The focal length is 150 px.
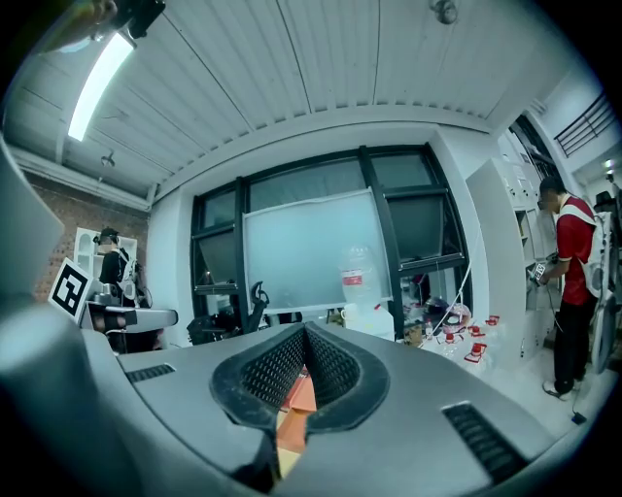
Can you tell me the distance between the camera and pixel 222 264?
1809mm

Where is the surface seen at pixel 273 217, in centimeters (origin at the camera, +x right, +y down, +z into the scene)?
(-42.2, -39.6, 168.9)

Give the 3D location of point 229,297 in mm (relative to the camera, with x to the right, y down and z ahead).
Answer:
(-1055, 616, 1771)

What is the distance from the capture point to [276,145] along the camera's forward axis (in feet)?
4.650

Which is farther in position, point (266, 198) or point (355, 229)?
point (266, 198)

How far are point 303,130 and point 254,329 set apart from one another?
193.8 cm

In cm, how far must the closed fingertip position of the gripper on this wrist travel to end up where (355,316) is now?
85.6

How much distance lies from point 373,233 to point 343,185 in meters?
0.677

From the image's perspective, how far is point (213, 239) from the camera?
1.828 metres

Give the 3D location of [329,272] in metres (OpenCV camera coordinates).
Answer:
(0.216, 0.219, 1.509)

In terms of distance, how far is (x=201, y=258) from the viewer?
6.156 feet

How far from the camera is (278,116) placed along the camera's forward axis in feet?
4.174

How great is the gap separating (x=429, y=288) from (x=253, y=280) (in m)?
2.253

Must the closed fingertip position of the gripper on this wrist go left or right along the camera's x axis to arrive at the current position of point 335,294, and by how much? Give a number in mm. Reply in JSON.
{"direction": "right", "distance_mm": 282}

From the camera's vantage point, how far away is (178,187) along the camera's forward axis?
1.722m

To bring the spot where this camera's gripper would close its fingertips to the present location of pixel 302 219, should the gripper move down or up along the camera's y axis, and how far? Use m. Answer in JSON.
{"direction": "up", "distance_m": 0.406}

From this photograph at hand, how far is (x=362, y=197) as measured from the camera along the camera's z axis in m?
1.520

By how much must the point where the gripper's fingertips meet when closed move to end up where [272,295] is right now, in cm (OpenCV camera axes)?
(-40.6, 44.8, 149.0)

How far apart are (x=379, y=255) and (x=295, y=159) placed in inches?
59.03

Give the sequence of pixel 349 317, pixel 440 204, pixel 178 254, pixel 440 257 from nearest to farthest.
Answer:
1. pixel 349 317
2. pixel 440 257
3. pixel 440 204
4. pixel 178 254

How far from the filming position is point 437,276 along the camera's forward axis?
157.1 cm

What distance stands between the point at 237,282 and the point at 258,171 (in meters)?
1.440

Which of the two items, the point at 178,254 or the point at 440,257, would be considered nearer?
the point at 440,257

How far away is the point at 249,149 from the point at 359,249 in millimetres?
1638

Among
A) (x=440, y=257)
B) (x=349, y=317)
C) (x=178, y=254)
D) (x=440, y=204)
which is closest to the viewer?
(x=349, y=317)

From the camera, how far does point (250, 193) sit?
73.76 inches

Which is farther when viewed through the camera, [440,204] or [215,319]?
[215,319]
